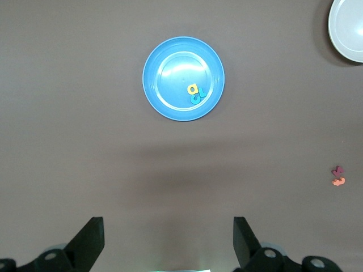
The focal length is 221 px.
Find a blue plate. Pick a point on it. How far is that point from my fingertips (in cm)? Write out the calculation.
Where the fingertips would meet: pixel (169, 221), depth ≈ 16.4 cm
Blue plate: pixel (170, 74), depth ≈ 54.4 cm
Ahead = object depth - fingertip depth = 54.4 - 16.4 = 38.0 cm
Right of the fingertips ≈ -2.1 cm
Down from the fingertips ≈ -22.1 cm
Total distance = √(ahead² + right² + down²) = √(38.0² + (-2.1)² + (-22.1)²) = 44.0 cm
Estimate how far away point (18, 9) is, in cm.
52.4
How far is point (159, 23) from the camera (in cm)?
52.5
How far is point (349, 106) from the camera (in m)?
0.556
